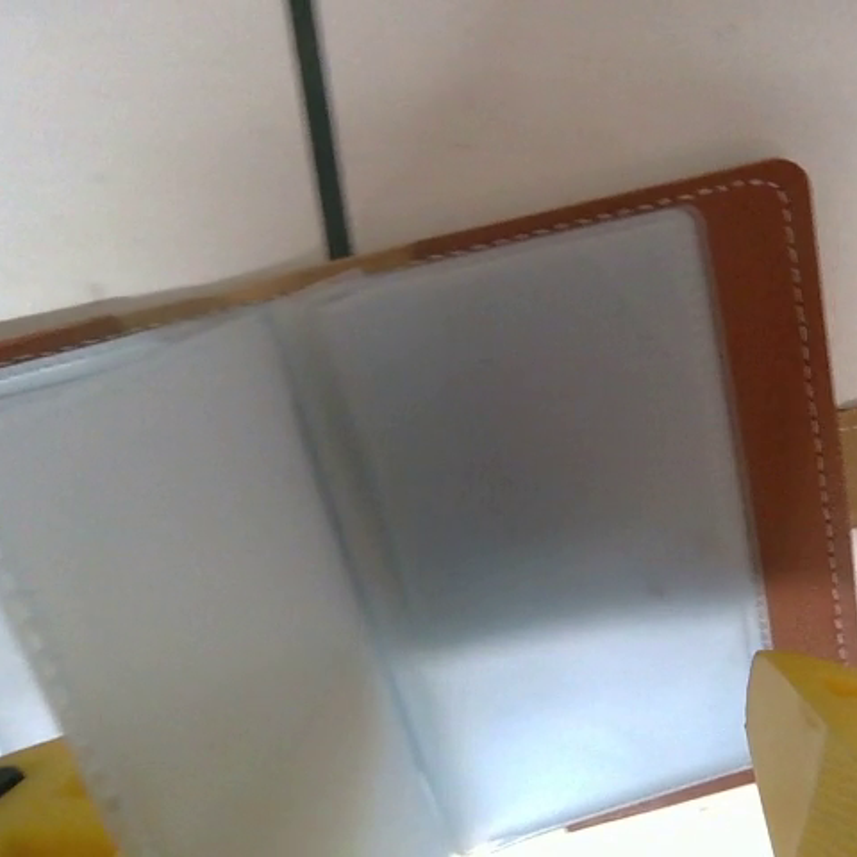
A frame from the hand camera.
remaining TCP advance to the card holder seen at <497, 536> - 15 mm
